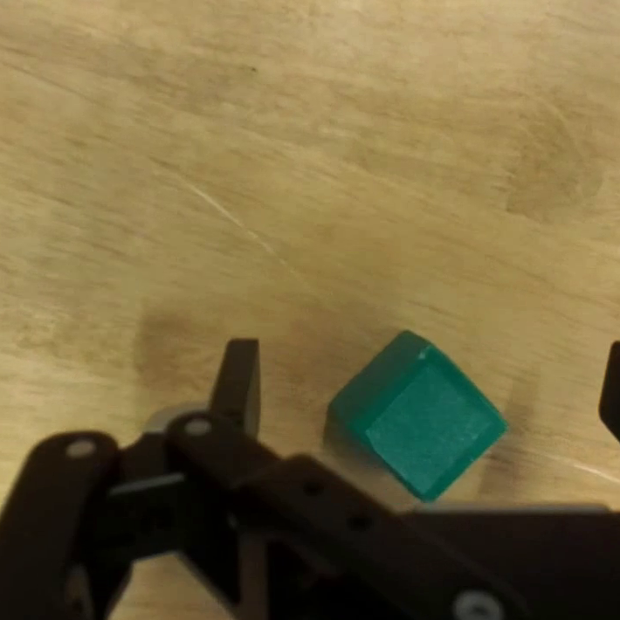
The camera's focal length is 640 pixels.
The width of the green cube at (427, 420) is 4.0 cm.
The green cube at (427, 420) lies at roughly 16.9 cm from the camera.
